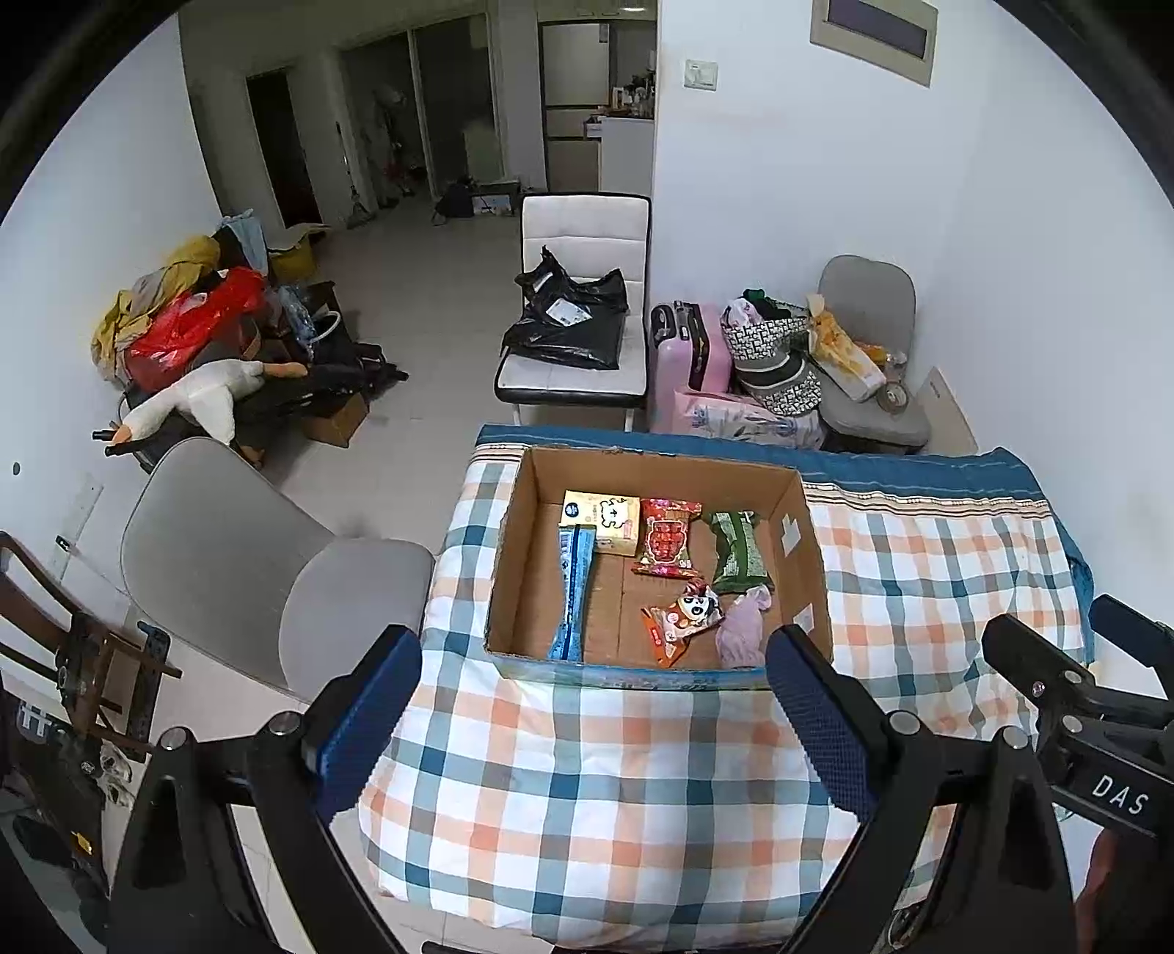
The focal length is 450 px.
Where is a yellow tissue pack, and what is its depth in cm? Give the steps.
Location: (604, 514)
Opposite edges: (560, 520), (638, 528)
Size in the image = √((638 − 560)² + (528 − 520)²) = 78 px
Physical size ≈ 9.3 cm
Depth = focal length × physical size ÷ size in the image = 450 × 9.3 ÷ 78 = 53.7 cm
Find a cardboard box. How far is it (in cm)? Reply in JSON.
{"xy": [803, 544], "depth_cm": 48.1}
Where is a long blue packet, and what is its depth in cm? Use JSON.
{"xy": [574, 593], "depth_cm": 48.4}
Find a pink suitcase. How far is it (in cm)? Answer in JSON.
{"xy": [690, 352], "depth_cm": 122.6}
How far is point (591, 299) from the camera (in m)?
1.294
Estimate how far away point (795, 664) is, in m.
0.096
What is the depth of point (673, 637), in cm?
45.9
